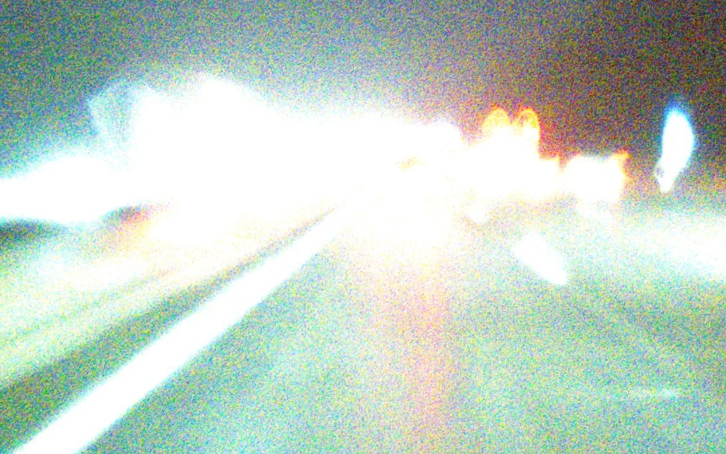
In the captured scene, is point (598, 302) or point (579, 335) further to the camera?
point (598, 302)

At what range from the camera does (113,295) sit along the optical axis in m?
10.9

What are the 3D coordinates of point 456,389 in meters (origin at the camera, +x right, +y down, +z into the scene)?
(0.64, 1.06, 8.01)

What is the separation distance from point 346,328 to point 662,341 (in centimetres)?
290

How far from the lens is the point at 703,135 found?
210ft

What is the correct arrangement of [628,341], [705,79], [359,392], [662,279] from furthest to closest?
1. [705,79]
2. [662,279]
3. [628,341]
4. [359,392]

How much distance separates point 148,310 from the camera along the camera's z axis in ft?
40.0

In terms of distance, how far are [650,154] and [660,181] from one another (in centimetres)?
157

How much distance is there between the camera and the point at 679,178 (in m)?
64.5

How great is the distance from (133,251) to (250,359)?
3526mm

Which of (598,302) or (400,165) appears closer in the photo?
(598,302)

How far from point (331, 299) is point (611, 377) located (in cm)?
503

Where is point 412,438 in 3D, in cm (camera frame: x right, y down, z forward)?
(28, 113, 662)

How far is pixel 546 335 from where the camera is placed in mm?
10373

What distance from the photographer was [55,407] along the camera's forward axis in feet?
24.6

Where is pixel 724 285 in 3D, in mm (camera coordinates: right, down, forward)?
(4554, 712, 14422)

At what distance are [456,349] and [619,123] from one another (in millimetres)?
57374

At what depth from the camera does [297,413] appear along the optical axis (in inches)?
286

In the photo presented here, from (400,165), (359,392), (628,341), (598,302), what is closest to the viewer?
(359,392)

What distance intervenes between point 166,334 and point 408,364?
8.87ft

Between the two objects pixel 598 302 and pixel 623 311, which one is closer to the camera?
pixel 623 311

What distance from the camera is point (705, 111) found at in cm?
6395

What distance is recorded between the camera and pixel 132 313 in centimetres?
1141
